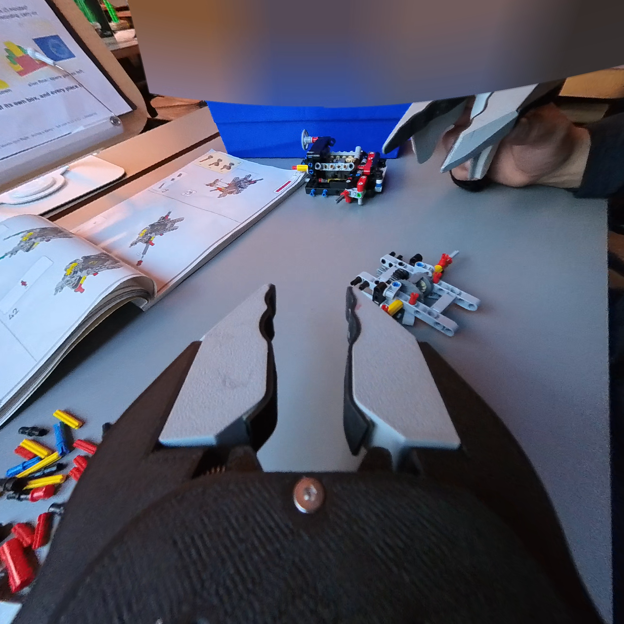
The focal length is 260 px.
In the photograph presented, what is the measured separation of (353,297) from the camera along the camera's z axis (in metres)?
0.120

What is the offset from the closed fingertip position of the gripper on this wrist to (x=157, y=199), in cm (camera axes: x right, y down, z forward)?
(-20.7, -13.7, 20.0)

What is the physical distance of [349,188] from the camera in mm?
305

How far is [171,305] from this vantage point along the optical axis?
0.239 metres

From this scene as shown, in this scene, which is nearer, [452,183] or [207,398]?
[207,398]

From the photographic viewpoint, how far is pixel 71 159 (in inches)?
12.94

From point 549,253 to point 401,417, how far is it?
0.276 metres

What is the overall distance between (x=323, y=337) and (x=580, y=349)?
0.181 metres

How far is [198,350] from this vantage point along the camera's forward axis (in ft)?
0.292

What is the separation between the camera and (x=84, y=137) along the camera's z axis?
1.073ft

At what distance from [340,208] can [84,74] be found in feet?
1.231

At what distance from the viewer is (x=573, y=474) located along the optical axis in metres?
0.141

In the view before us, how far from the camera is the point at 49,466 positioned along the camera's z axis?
6.35 inches

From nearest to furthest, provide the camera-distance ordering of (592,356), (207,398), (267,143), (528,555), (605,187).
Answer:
(528,555) → (207,398) → (592,356) → (605,187) → (267,143)

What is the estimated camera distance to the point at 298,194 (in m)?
0.343

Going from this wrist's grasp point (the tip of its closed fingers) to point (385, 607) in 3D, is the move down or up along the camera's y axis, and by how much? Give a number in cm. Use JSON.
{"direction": "down", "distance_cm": 5.8}

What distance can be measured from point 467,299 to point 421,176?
0.227 metres

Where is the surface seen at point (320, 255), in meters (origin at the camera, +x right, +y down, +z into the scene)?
(0.008, -0.057, 0.266)

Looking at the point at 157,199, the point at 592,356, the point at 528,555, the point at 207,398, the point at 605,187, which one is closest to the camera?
the point at 528,555

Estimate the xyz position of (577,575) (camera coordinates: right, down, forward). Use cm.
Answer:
(4.4, 4.4, 4.4)

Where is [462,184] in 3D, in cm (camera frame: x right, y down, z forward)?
(18.0, -15.3, 31.3)

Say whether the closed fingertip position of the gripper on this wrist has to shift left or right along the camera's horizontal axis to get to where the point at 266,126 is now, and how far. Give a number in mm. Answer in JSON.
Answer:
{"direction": "left", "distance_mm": 64}

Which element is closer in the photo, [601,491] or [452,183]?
[601,491]

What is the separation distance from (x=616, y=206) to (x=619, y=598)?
37.5cm

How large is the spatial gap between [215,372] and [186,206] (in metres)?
0.324

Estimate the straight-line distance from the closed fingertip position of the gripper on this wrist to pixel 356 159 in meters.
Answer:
0.249

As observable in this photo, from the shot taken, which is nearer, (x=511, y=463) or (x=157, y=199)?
(x=511, y=463)
